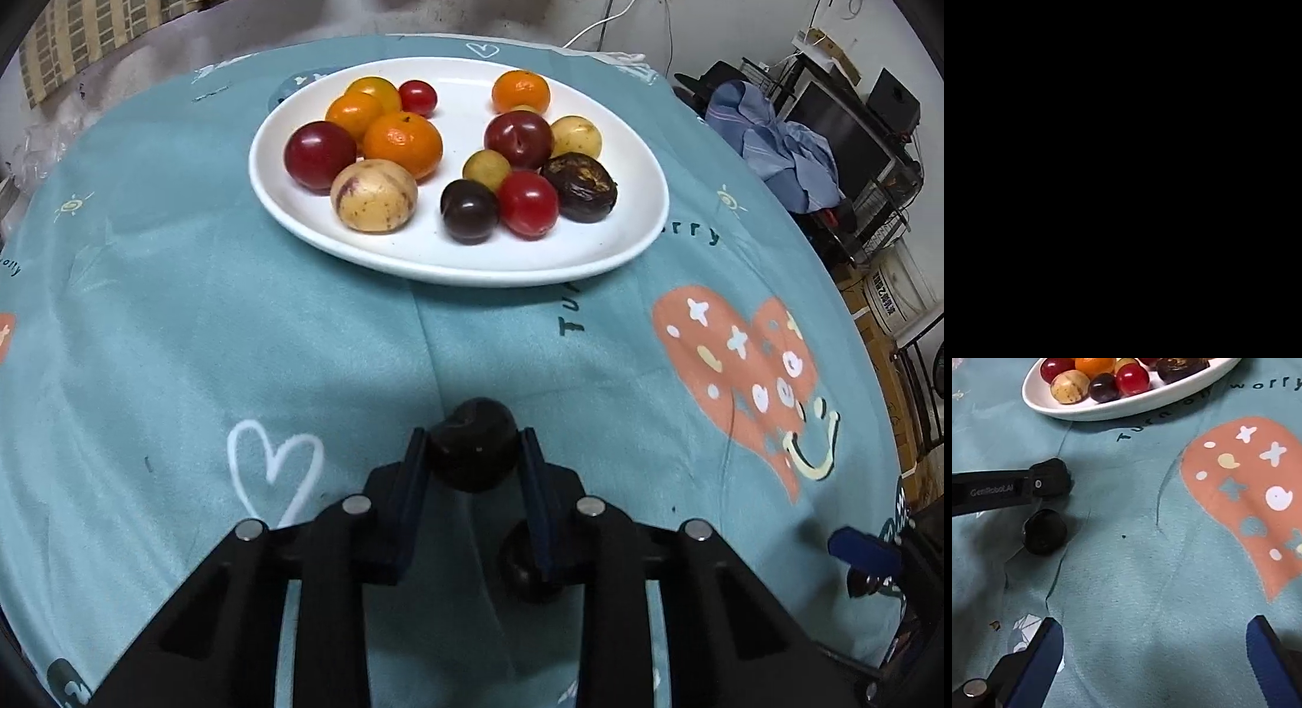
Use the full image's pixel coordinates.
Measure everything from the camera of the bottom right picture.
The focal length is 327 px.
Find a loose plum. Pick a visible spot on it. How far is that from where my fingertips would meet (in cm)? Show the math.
Where the fingertips would meet: pixel (1159, 628), depth: about 12.9 cm
Loose plum: pixel (1045, 530), depth: about 21.0 cm
Forward = object depth - fingertip depth = 21.0 - 12.9 = 8.1 cm
Right of the fingertips: about -7.6 cm
Down from the fingertips: about -4.1 cm
Total distance = sqrt(forward^2 + right^2 + down^2) = sqrt(8.1^2 + (-7.6)^2 + (-4.1)^2) = 11.8 cm
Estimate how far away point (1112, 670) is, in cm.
16.2
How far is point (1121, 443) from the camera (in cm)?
24.9
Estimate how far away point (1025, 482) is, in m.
0.17
